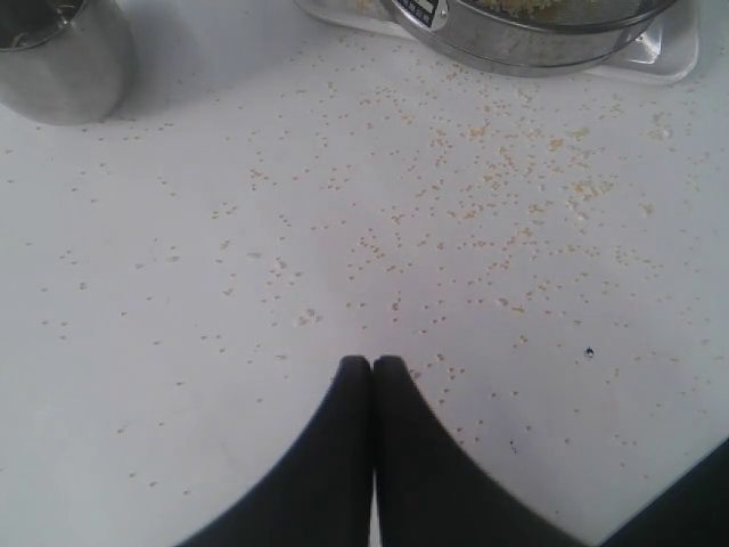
Question: Please tell me the depth of the cup located at (56, 63) as seen from the camera. In centimetres, please. Reply in plain English.
Answer: The camera is 24.6cm from the cup located at (56, 63).

Question: Please tell me the depth of the sieve located at (535, 33) as seen from the camera. In centimetres, please. Reply in plain English.
Answer: The camera is 28.8cm from the sieve located at (535, 33).

Question: Please tell me the depth of the point at (265, 125) as seen from the camera. In centimetres, please. Reply in plain English.
Answer: The camera is 31.7cm from the point at (265, 125).

Question: Please tell me the depth of the point at (452, 178) as seen from the camera. In centimetres, please. Reply in plain English.
Answer: The camera is 32.1cm from the point at (452, 178).

Question: Please tell me the depth of the point at (369, 163) as seen from the camera. In centimetres, please. Reply in plain English.
Answer: The camera is 31.8cm from the point at (369, 163).

